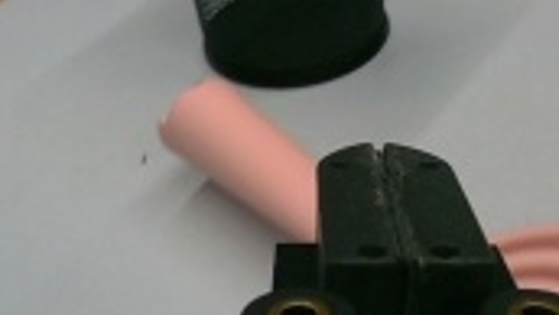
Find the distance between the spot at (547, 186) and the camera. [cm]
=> About 23.0 cm
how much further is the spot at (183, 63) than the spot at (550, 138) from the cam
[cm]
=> About 7.8 cm
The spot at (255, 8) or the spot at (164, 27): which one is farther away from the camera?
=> The spot at (164, 27)
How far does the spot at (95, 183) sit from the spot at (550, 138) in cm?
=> About 16.8 cm
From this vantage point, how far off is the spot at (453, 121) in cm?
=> About 26.4 cm
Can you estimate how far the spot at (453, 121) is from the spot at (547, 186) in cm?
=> About 4.8 cm
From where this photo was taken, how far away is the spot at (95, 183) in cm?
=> About 27.0 cm
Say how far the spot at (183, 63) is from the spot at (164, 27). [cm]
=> About 3.6 cm
